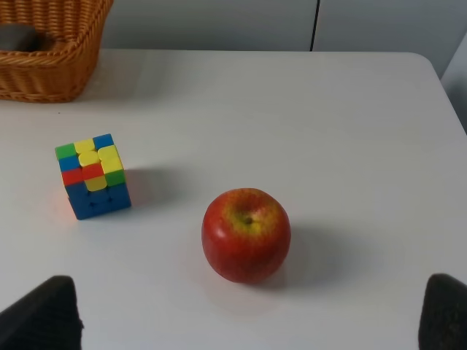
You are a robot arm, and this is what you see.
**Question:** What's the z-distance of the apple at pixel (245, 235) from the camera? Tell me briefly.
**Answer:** Along the camera's viewing axis, the apple at pixel (245, 235) is 35.0 cm out.

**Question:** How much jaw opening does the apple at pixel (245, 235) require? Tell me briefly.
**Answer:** To grasp the apple at pixel (245, 235), the gripper must open about 7.4 cm.

